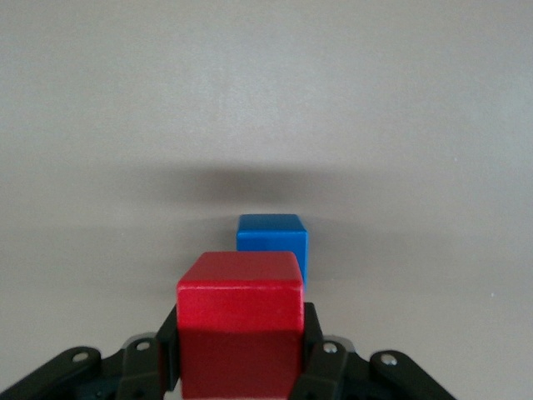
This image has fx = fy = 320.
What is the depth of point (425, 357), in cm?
30.1
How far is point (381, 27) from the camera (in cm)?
24.3
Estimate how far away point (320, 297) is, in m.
0.283
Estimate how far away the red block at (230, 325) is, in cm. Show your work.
Physical size: about 5.1 cm
Opposite edges: (177, 325), (304, 325)
Size in the image = 304 - 177 = 127 px
Depth = focal length * physical size / size in the image = 320 * 5.1 / 127 = 12.9 cm
